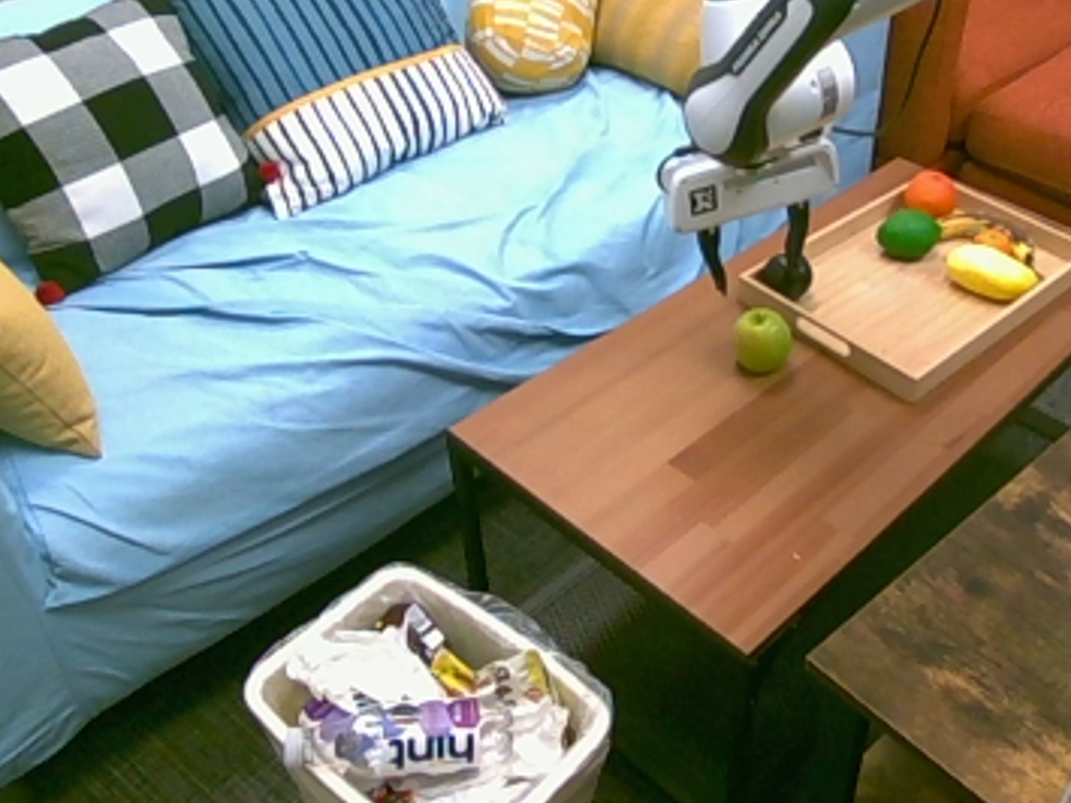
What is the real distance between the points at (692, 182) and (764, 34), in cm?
26.9
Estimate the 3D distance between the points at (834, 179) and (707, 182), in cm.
15.3
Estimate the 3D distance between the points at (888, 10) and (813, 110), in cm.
16.6
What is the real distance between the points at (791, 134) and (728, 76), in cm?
9.6
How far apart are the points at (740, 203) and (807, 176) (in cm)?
8.2
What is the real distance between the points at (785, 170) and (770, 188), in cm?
2.6
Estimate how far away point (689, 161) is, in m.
1.28
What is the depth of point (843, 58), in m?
1.16
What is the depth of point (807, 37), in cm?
100.6
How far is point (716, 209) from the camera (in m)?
1.30
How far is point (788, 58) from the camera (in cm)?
102.8
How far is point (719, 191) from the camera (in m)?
1.30
